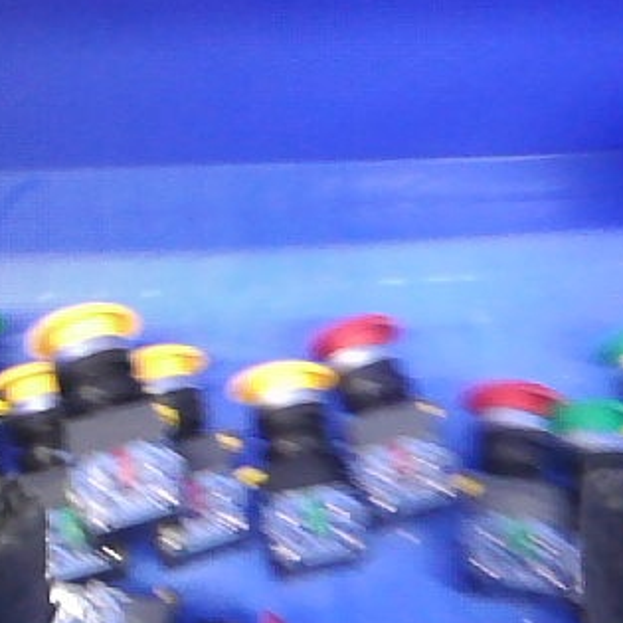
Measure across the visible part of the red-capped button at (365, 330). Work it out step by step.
Real size ~ 3.4 cm
Endpoints: (312, 346), (395, 322)
Size in pixels = sqrt((395 - 312)**2 + (346 - 322)**2) = 86 px
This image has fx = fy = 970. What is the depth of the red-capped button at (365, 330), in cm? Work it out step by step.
Distance from the camera = focal length * real size / size in pixels = 970 * 3.4 / 86 = 38.3 cm
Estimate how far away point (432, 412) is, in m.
0.364
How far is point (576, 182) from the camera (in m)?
0.456
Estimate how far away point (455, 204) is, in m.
0.444
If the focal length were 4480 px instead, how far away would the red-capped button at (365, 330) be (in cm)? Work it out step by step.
Distance from the camera = focal length * real size / size in pixels = 4480 * 3.4 / 86 = 177.1 cm
